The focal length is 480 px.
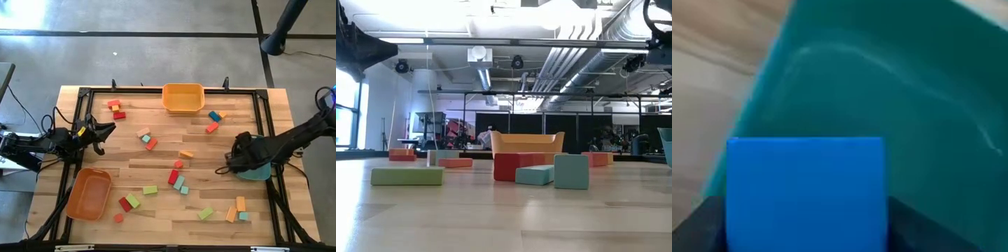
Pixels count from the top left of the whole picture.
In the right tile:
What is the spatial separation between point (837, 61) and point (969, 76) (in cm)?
6.0

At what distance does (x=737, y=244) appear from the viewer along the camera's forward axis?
85mm

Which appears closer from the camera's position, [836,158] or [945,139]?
[836,158]

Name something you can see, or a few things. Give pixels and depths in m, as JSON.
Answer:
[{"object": "blue block", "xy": [805, 251], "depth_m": 0.087}]

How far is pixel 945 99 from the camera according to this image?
235 mm

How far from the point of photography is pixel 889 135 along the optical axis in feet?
0.745

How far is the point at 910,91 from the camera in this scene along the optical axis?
231mm

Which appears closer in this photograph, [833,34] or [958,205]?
[833,34]

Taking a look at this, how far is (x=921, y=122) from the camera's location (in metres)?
0.232

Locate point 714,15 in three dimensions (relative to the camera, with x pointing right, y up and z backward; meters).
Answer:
(-0.055, 0.048, -0.204)

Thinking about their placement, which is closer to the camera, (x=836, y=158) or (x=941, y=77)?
(x=836, y=158)

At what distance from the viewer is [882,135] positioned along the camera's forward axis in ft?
0.742

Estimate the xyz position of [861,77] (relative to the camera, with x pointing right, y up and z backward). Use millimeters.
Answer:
(9, 22, -223)

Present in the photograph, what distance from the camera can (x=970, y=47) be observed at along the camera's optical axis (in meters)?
0.215

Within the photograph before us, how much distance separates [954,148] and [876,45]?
61 millimetres

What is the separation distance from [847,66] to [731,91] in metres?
0.054

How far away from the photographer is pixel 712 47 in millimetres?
203

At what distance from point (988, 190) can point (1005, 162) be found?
15 mm
